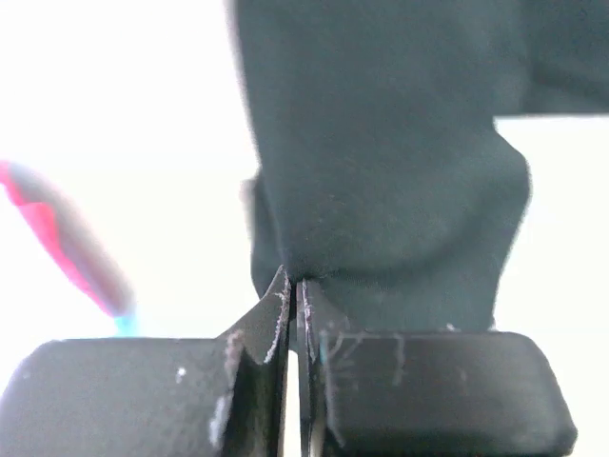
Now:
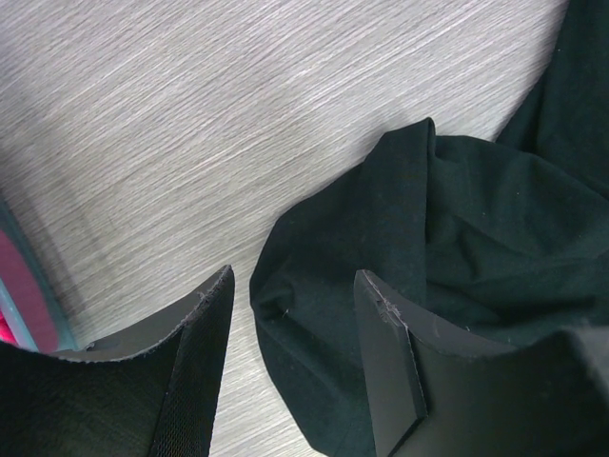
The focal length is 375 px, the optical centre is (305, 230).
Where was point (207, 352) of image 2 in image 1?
on the gripper
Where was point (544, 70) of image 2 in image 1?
out of view
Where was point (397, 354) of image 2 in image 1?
on the gripper
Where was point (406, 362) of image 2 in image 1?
on the gripper
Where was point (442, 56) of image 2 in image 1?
out of view
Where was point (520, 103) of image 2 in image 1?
out of view
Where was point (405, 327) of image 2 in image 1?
on the gripper
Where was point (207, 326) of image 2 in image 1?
on the gripper
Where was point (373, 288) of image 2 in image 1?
on the gripper
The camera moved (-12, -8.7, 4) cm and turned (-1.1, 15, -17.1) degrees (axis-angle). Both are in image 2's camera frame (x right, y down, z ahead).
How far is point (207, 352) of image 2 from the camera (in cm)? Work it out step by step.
In image 1: it moves with the camera, so can't triangulate
Estimated depth ≈ 10.7 cm
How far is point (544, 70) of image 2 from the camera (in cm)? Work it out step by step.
In image 1: out of view, so can't triangulate
Estimated depth ≈ 26.3 cm
